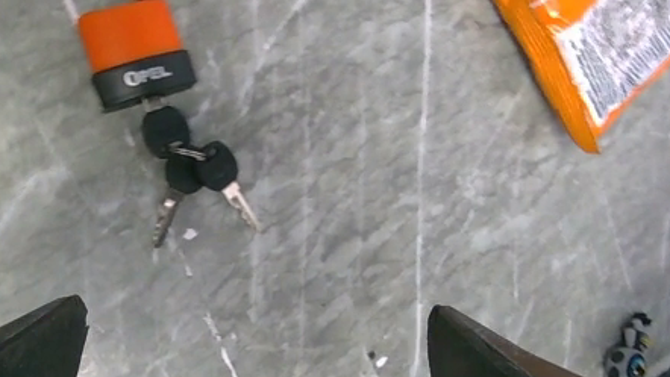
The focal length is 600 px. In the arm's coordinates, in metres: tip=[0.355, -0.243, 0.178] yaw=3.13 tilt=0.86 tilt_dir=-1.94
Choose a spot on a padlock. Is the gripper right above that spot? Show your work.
Padlock: at (140, 61)
Going straight down, the gripper lands at: (146, 253)
Gap right in the image: about -0.007 m
Gap up in the image: about 0.089 m
Image right, in the arm's axes = (cos(yaw), sin(yaw)) = (cos(3.13), sin(3.13)) = (-1.000, 0.012)
Image up, in the arm's axes = (-sin(yaw), cos(yaw)) = (-0.012, -1.000)
Move = gap right * image right + gap up * image up = -0.007 * (-1.000, 0.012) + 0.089 * (-0.012, -1.000) = (0.006, -0.089) m
New position = tip + move = (0.355, -0.243) + (0.006, -0.089) = (0.361, -0.332) m
Length of the move = sqrt(0.006^2 + (-0.089)^2) = 0.089 m
Lined up (within 0.02 m)? 0.089 >= 0.02, so no
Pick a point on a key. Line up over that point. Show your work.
Key: at (217, 170)
Going straight down, the gripper lands at: (146, 253)
Gap right in the image: about 0.035 m
Gap up in the image: about 0.042 m
Image right, in the arm's axes = (cos(yaw), sin(yaw)) = (cos(3.13), sin(3.13)) = (-1.000, 0.012)
Image up, in the arm's axes = (-sin(yaw), cos(yaw)) = (-0.012, -1.000)
Move = gap right * image right + gap up * image up = 0.035 * (-1.000, 0.012) + 0.042 * (-0.012, -1.000) = (-0.036, -0.042) m
New position = tip + move = (0.355, -0.243) + (-0.036, -0.042) = (0.319, -0.285) m
Length of the move = sqrt((-0.036)^2 + (-0.042)^2) = 0.055 m
Lined up before moving (within 0.02 m)? 0.055 >= 0.02, so no
